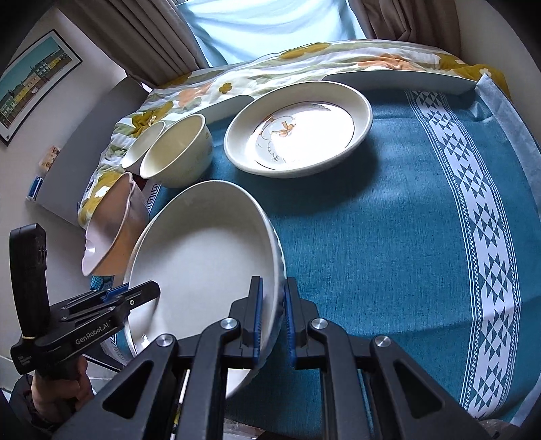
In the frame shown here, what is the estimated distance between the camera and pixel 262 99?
229mm

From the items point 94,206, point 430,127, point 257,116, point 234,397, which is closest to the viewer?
point 234,397

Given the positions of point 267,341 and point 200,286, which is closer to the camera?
point 267,341

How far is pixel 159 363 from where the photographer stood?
5.1 centimetres

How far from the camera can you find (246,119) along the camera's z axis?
0.230m

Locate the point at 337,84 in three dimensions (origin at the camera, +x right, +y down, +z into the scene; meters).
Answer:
(0.078, -0.170, 0.189)

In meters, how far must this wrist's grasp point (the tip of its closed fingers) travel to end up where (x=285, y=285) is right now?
0.028

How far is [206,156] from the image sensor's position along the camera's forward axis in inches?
8.83

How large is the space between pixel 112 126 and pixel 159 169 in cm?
101.3

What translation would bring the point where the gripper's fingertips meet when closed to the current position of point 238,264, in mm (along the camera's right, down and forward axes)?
(-23, -14, 6)

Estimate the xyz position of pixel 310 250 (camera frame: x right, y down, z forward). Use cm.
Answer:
(3.0, 1.5, 15.6)

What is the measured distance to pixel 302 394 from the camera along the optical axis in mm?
110

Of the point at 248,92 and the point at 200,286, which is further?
the point at 248,92

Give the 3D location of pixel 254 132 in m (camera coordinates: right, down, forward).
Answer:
(-0.020, -0.119, 0.232)

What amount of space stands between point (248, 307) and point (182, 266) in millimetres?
98

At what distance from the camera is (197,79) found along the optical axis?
904 mm

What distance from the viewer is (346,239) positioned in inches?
5.86

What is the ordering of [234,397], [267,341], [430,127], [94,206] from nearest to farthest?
[267,341], [234,397], [430,127], [94,206]

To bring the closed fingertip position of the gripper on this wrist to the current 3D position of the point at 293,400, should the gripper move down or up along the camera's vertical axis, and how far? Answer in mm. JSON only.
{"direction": "down", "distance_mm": 83}

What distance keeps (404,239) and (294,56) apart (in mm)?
894

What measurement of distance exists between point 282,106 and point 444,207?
221 mm

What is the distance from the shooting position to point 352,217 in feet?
0.503

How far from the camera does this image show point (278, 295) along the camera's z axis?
0.324 ft

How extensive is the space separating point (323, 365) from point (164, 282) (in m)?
0.152

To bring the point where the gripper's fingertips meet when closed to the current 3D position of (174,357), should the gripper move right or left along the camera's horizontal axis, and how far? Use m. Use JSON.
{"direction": "left", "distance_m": 0.036}

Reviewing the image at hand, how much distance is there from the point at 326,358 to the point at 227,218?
117 mm
